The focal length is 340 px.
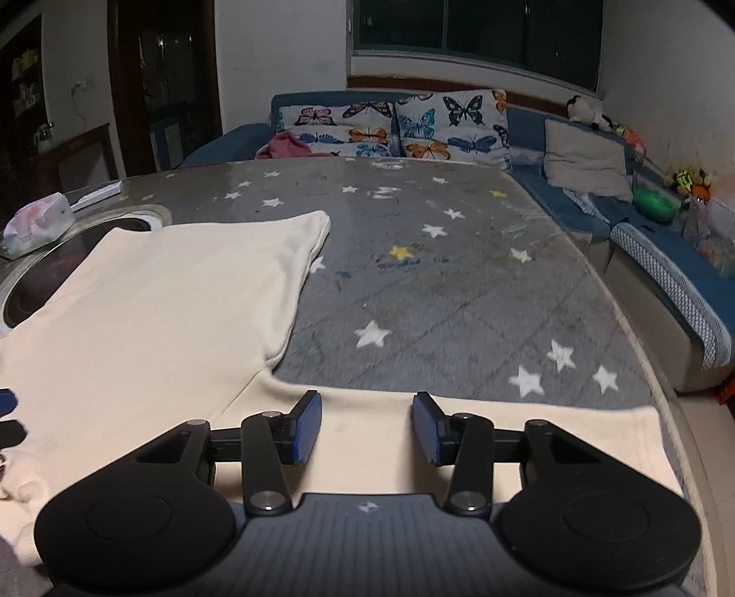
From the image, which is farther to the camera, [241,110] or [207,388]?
[241,110]

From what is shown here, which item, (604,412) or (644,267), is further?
(644,267)

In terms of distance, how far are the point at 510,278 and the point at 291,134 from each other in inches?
60.96

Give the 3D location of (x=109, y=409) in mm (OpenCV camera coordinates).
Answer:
(-153, 53, 148)

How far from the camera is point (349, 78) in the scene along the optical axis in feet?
5.46

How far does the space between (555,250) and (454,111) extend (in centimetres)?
158.6

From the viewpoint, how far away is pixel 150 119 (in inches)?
81.38

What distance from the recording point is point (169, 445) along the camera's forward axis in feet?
0.23

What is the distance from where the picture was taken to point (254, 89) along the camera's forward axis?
1.58 m

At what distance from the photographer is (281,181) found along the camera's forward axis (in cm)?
44.0

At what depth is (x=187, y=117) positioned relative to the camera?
8.928 feet

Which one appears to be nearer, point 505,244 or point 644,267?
point 505,244

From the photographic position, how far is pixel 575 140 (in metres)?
1.51

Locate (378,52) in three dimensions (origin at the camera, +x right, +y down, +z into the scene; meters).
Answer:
(0.053, -1.841, 1.801)

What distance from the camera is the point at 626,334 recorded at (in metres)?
0.21

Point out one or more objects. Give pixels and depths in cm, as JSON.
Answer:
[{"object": "starred bench", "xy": [460, 285], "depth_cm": 25.3}]

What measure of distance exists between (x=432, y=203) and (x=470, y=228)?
0.07 metres

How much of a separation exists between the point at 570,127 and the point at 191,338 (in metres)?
2.17
